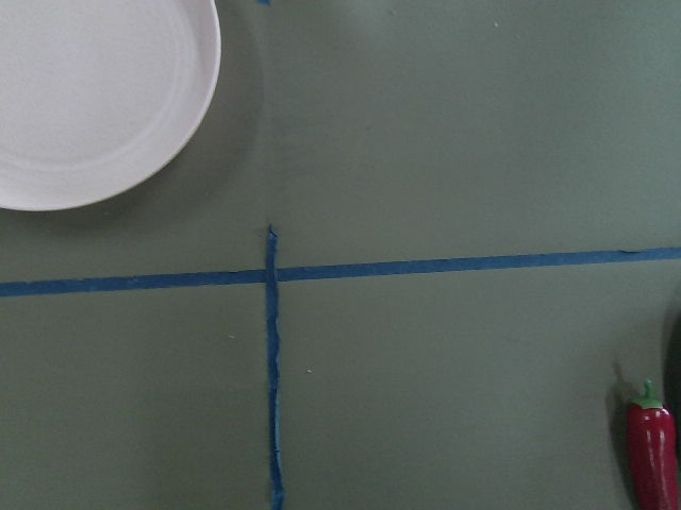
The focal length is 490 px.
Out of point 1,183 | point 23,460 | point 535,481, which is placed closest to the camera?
point 1,183

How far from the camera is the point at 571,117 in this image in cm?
35.8

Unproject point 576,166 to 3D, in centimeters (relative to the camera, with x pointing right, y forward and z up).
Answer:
(17.0, 35.7, 6.6)

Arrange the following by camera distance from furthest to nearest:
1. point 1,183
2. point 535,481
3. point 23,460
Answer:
point 535,481
point 23,460
point 1,183

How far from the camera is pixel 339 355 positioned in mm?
336

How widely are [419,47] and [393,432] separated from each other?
0.269 metres

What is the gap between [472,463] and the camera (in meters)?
0.344

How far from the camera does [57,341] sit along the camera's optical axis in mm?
319

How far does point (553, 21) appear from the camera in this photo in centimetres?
36.0

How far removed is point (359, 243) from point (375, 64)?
125mm

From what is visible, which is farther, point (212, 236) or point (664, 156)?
point (664, 156)

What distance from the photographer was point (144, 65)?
1.025 feet

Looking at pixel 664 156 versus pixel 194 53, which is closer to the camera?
pixel 194 53

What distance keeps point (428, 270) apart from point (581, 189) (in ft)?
0.418

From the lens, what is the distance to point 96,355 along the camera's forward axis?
1.054 ft

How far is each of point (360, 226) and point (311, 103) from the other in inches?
3.56

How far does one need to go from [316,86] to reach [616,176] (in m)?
0.226

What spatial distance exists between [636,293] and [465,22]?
231 millimetres

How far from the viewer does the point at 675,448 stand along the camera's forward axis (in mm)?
355

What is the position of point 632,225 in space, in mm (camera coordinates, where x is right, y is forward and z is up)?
(212, 360, 23)

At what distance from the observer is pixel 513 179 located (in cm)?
35.2

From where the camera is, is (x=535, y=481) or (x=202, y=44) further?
(x=535, y=481)

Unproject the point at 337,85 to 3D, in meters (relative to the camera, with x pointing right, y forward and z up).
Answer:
(-0.002, 0.340, 0.118)
